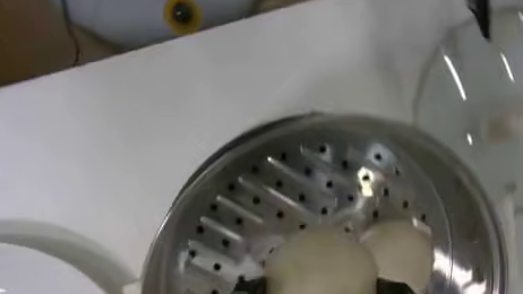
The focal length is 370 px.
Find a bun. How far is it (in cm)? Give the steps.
Position in the image: (403, 249)
Endpoints: (366, 235), (431, 263)
Span in the image = √((431 - 366)² + (263 - 235)²) = 71 px
Physical span ≈ 6.6 cm
Depth = focal length · physical span / span in the image = 370 · 6.6 / 71 = 34.4 cm
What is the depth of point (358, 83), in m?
0.472
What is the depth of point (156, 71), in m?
0.422
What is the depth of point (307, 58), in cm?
45.5
